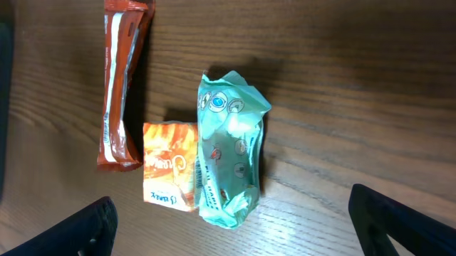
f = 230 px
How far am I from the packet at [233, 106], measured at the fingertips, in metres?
Around 0.07 metres
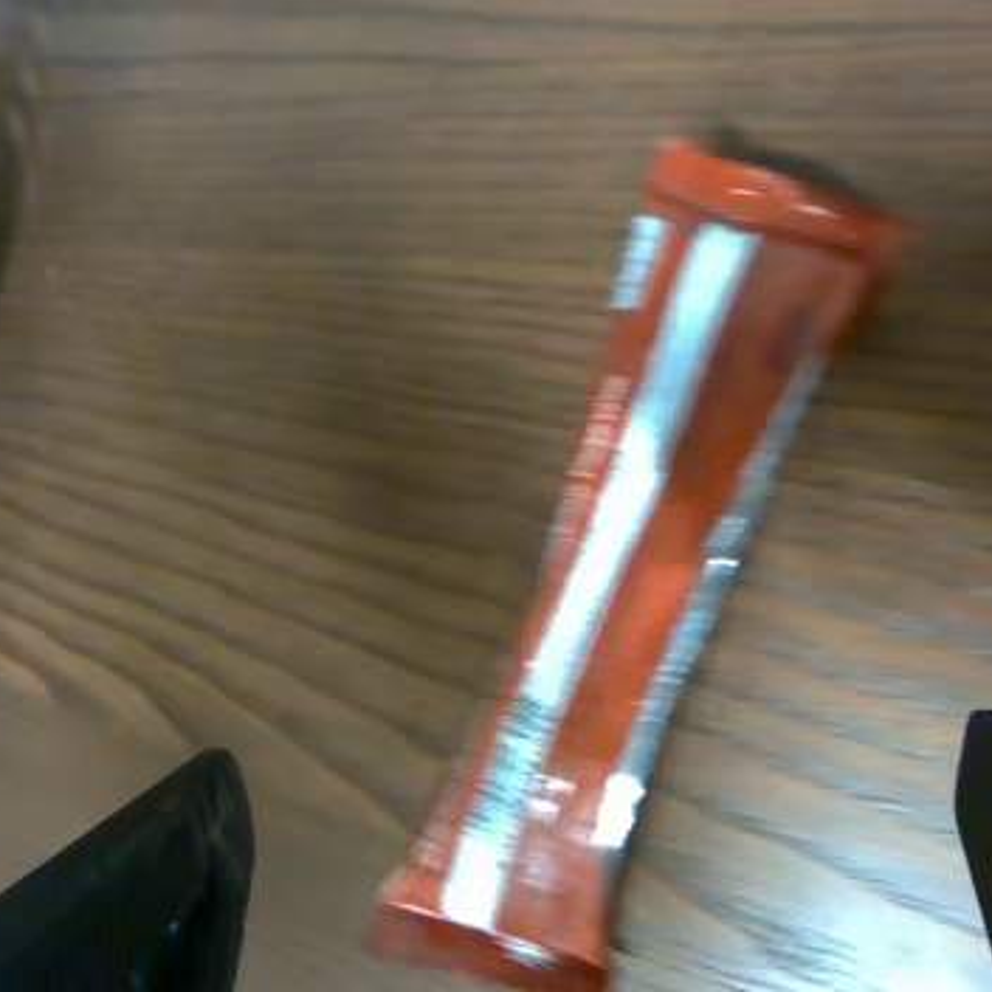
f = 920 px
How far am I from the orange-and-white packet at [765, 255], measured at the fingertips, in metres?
Around 0.12 metres
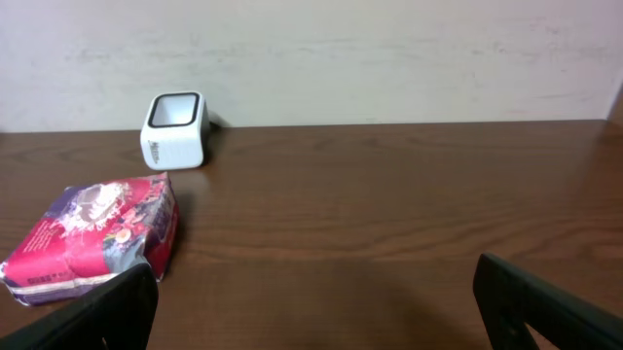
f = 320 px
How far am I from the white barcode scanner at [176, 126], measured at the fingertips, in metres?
Around 0.43 metres
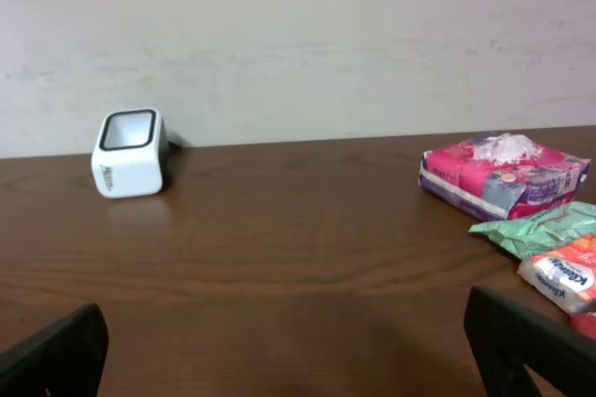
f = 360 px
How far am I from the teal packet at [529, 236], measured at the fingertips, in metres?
Around 0.32 metres
